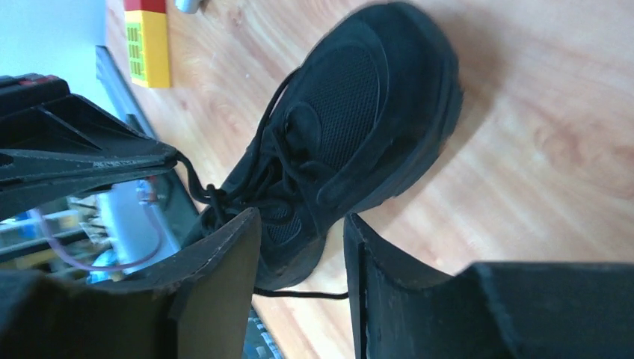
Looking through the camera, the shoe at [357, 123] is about 15.9 cm away.
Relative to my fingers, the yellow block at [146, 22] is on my left.
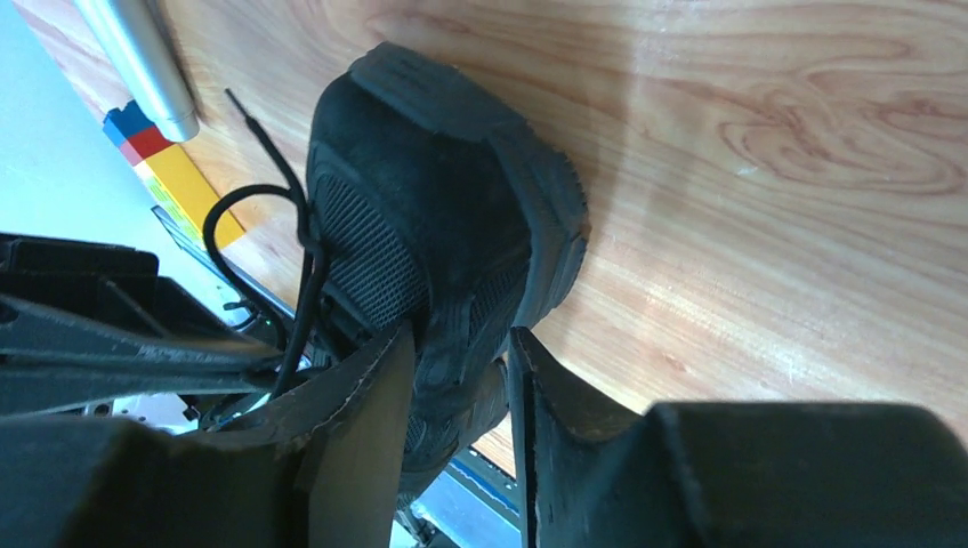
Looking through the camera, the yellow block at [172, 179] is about 42.3 cm away.
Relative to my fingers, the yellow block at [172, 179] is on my left.
